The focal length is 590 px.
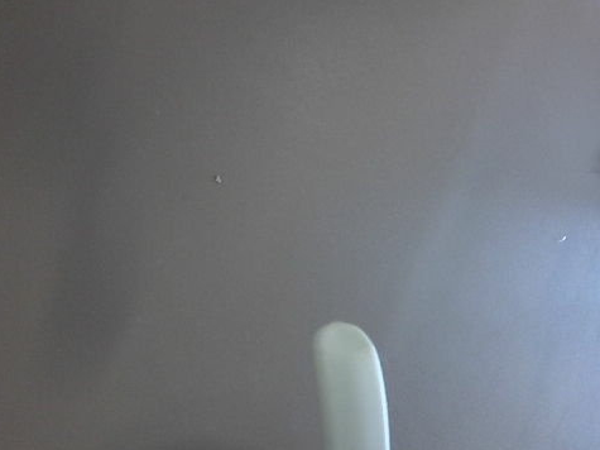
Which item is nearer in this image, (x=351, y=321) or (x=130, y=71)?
(x=130, y=71)

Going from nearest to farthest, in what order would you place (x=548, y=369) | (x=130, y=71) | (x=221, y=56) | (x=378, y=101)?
(x=130, y=71) < (x=221, y=56) < (x=378, y=101) < (x=548, y=369)

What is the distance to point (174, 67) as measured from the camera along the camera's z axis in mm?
273

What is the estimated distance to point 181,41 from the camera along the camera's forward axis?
274 mm

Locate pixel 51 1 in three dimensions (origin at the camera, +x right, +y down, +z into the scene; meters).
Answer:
(-0.102, -0.092, 0.244)

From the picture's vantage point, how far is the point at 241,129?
0.959 feet

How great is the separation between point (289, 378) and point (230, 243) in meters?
0.081

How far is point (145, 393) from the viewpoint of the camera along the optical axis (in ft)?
0.895

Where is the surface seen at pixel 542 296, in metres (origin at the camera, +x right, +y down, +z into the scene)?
(0.178, 0.053, 0.428)

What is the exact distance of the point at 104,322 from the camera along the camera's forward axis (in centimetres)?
26.1

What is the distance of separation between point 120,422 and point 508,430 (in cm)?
27.7

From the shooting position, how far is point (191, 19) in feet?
0.905

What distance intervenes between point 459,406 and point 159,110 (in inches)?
10.49

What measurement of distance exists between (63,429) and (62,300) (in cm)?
5.6

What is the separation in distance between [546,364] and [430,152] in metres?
0.195

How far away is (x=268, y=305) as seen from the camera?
1.001 feet

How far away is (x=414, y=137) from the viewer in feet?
1.161

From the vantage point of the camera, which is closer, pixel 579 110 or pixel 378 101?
pixel 378 101

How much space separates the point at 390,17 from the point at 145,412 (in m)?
0.250

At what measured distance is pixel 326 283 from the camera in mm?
324

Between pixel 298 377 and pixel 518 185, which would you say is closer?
pixel 298 377

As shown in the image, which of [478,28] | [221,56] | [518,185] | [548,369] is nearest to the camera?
[221,56]

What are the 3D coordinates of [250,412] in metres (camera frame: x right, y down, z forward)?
(-0.025, 0.096, 0.302)
